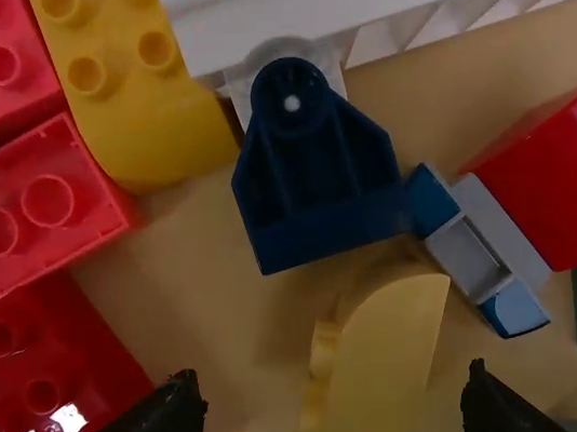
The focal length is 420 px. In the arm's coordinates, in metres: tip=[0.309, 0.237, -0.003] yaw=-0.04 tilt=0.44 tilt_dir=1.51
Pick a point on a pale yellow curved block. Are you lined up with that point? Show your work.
Pale yellow curved block: at (379, 385)
Spot straight below the gripper: (330, 395)
Error right in the picture ≈ 0.010 m
Error up in the picture ≈ 0.005 m
Picture right, in the arm's axes = (cos(yaw), sin(yaw)) = (cos(-0.04), sin(-0.04)) = (0.999, -0.040)
Picture up, in the arm's axes = (-sin(yaw), cos(yaw)) = (0.040, 0.999)
Move = error right × picture right + error up × picture up = 0.010 × (0.999, -0.040) + 0.005 × (0.040, 0.999) = (0.010, 0.005) m
New position = tip + move = (0.309, 0.237) + (0.010, 0.005) = (0.319, 0.242) m
Length of the move = √(0.010² + 0.005²) = 0.011 m
Lined up (within 0.02 m)? 0.011 < 0.02, so yes
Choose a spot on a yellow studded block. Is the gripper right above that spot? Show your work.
Yellow studded block: at (134, 99)
Spot straight below the gripper: (330, 395)
Error right in the picture ≈ -0.043 m
Error up in the picture ≈ 0.066 m
Picture right, in the arm's axes = (cos(yaw), sin(yaw)) = (cos(-0.04), sin(-0.04)) = (0.999, -0.040)
Picture up, in the arm's axes = (-sin(yaw), cos(yaw)) = (0.040, 0.999)
Move = error right × picture right + error up × picture up = -0.043 × (0.999, -0.040) + 0.066 × (0.040, 0.999) = (-0.040, 0.068) m
New position = tip + move = (0.309, 0.237) + (-0.040, 0.068) = (0.269, 0.305) m
Length of the move = √((-0.040)² + 0.068²) = 0.079 m
Lined up (within 0.02 m)? 0.079 ≥ 0.02, so no
